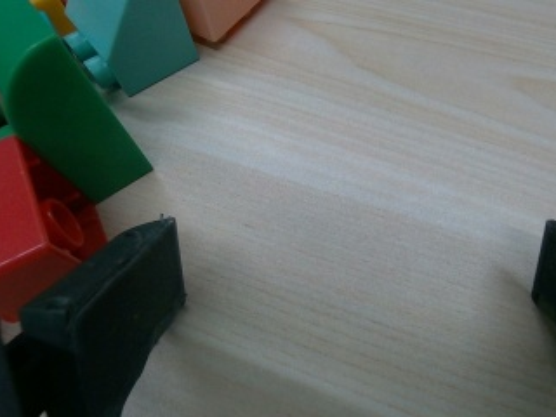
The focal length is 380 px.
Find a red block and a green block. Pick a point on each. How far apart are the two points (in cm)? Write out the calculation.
Red block: pixel (28, 226), depth ≈ 7.2 cm
Green block: pixel (59, 117), depth ≈ 8.5 cm
Offset in the image plane ≈ 2.5 cm
Depth offset = 8.5 - 7.2 = 1.3 cm
Total distance = √(offset in the image plane² + depth offset²) = √(2.5² + 1.3²) = 2.8 cm
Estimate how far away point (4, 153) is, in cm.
8.1
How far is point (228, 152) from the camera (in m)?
0.119
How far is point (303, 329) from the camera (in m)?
0.094
